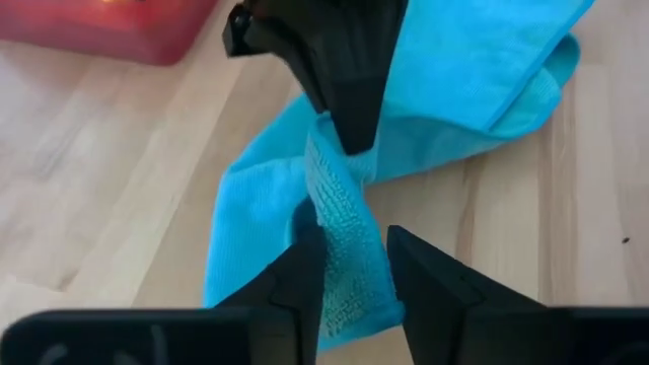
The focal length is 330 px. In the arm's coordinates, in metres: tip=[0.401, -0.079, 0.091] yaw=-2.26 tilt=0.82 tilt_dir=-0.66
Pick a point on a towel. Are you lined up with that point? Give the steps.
Towel: pixel (349, 269)
Going straight down, the gripper lands at: (357, 242)
Gap right in the picture: about -0.003 m
Gap up in the picture: about -0.009 m
Picture right, in the arm's axes = (cos(yaw), sin(yaw)) = (cos(-2.26), sin(-2.26)) = (-0.636, -0.772)
Picture up, in the arm's axes = (-sin(yaw), cos(yaw)) = (0.772, -0.636)
Move = gap right * picture right + gap up * picture up = -0.003 * (-0.636, -0.772) + (-0.009) * (0.772, -0.636) = (-0.005, 0.008) m
Goal = tip + move = (0.401, -0.079) + (-0.005, 0.008) = (0.396, -0.071) m
Distance to move = sqrt((-0.005)^2 + 0.008^2) = 0.009 m
Lined up (within 0.02 m)? 0.009 < 0.02, so yes
